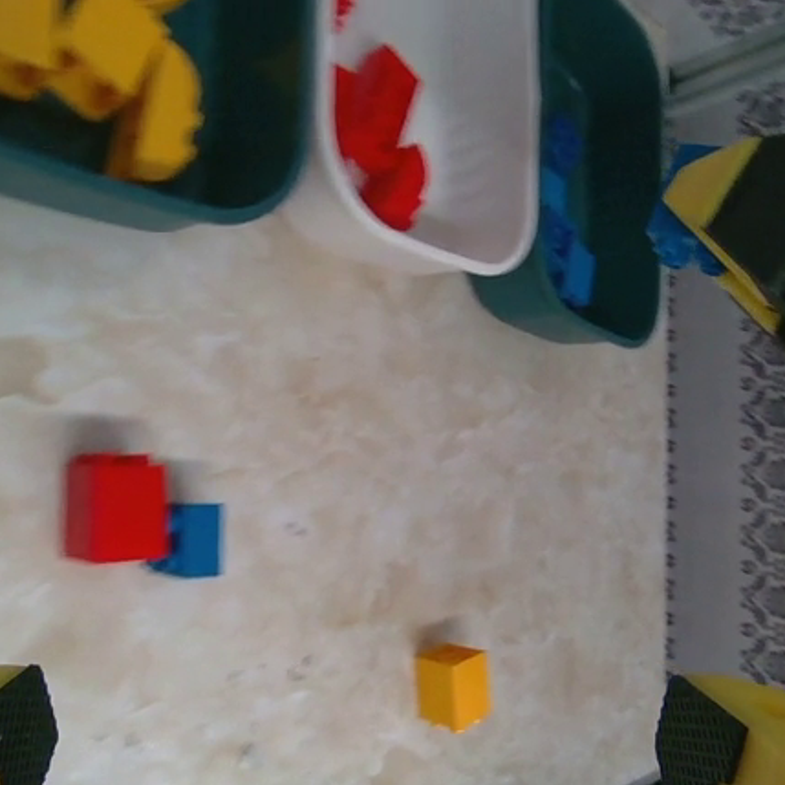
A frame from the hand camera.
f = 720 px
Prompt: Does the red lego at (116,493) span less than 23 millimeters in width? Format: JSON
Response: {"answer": false}

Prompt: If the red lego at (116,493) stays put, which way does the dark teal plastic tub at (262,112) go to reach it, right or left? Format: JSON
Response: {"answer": "left"}

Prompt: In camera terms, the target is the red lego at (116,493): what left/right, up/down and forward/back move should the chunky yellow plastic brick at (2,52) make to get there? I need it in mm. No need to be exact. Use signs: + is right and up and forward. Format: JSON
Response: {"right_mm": 33, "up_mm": -159, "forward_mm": 26}

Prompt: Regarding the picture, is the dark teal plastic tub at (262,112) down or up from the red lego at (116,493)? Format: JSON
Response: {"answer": "up"}

